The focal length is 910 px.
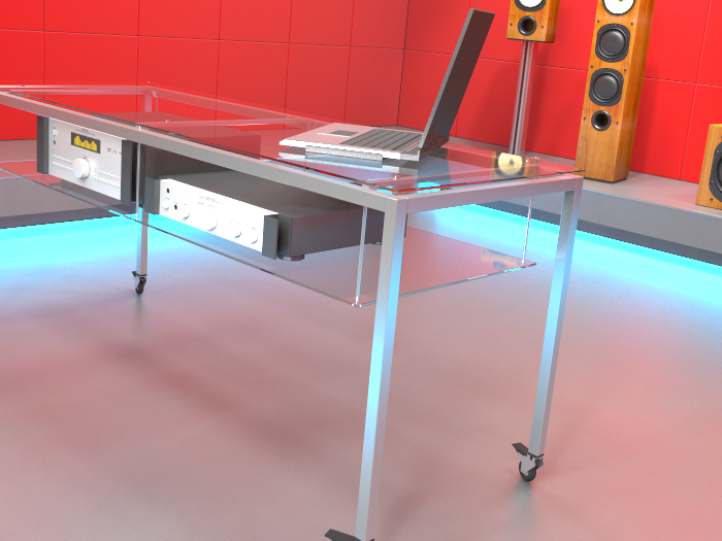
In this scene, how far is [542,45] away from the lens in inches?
205

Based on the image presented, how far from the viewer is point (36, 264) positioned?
10.6ft

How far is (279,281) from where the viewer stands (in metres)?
3.27

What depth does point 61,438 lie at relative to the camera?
201cm

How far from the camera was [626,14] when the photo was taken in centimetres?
425

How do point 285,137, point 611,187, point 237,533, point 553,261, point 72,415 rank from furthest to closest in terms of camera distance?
1. point 611,187
2. point 553,261
3. point 72,415
4. point 285,137
5. point 237,533

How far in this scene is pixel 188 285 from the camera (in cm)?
313

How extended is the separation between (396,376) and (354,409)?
26cm

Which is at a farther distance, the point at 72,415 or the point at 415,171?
the point at 72,415

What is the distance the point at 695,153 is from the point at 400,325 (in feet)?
8.17

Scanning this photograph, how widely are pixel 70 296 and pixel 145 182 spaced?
1105 mm

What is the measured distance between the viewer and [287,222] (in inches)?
67.0

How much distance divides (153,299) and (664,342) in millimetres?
1663

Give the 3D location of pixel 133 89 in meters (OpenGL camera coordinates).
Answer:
(-0.64, 0.51, -2.57)

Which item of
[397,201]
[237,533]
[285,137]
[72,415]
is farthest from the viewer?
[72,415]

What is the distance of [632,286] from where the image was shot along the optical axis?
11.8 ft

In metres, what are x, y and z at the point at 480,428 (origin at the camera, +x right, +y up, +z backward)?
(0.29, -0.38, -2.23)

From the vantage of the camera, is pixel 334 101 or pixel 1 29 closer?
pixel 1 29

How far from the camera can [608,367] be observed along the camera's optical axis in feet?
8.90

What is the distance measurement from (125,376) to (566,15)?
3.66 meters

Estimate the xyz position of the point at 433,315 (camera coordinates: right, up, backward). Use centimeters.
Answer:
(24, -15, -304)

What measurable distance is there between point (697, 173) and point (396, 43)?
2.14m

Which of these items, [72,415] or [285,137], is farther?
[72,415]
